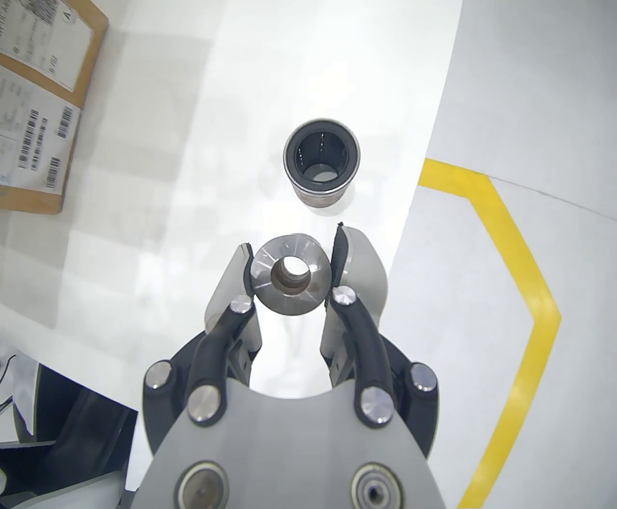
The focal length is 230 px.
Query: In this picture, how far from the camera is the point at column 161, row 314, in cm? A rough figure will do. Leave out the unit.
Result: 24
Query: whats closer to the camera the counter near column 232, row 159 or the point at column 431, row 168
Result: counter near column 232, row 159
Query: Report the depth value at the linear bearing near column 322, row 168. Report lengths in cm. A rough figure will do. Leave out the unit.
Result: 22
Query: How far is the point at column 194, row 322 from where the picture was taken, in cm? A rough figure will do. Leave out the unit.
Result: 24
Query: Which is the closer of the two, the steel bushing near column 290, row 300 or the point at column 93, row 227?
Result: steel bushing near column 290, row 300
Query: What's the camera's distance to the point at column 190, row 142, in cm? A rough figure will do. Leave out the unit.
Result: 24
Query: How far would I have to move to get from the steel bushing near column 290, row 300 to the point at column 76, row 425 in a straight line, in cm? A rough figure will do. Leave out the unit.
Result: 88
